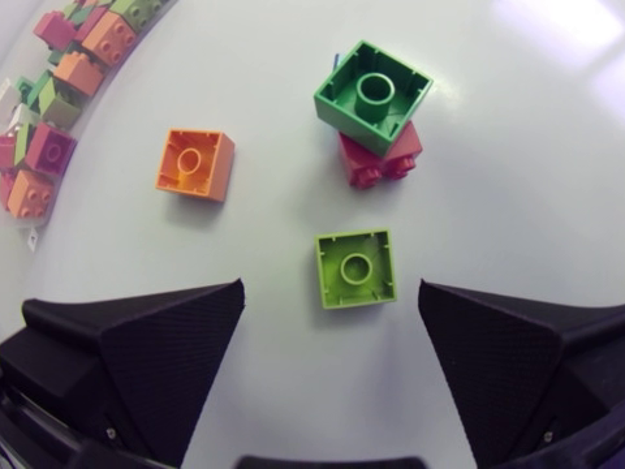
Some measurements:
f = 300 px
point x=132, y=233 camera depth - 6.1 in
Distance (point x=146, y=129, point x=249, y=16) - 4.0 in
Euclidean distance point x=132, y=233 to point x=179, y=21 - 6.1 in
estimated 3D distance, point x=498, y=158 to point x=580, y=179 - 2.8 in
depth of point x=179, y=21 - 6.3 in
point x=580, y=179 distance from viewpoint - 5.1 in
